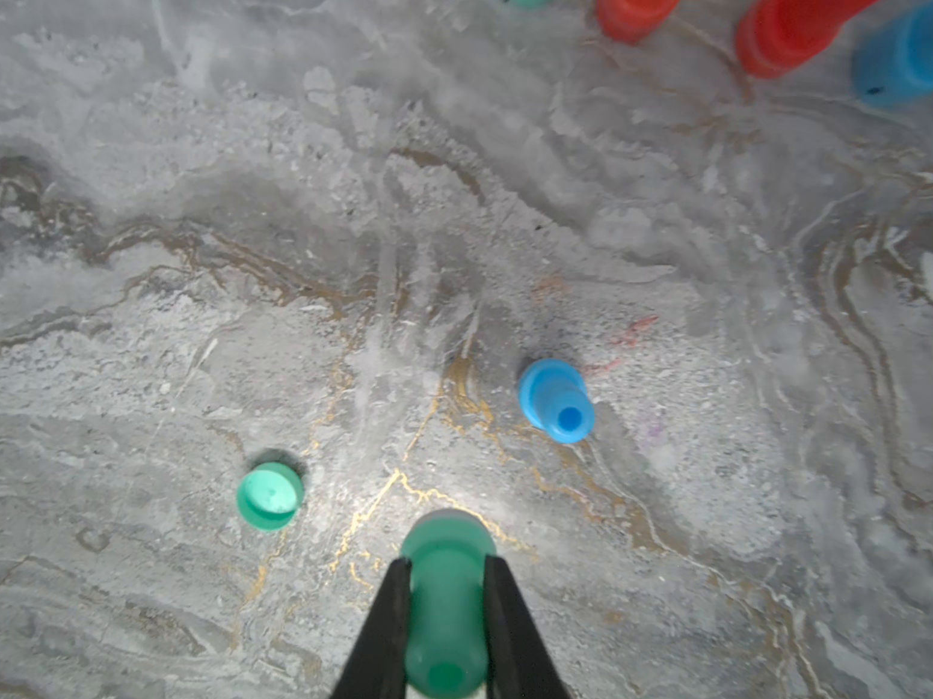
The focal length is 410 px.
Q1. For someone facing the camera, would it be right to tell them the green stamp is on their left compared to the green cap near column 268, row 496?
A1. Yes

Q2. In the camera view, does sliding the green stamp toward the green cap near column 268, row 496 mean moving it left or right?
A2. Left

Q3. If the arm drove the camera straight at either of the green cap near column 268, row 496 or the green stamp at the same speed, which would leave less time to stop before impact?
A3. The green stamp

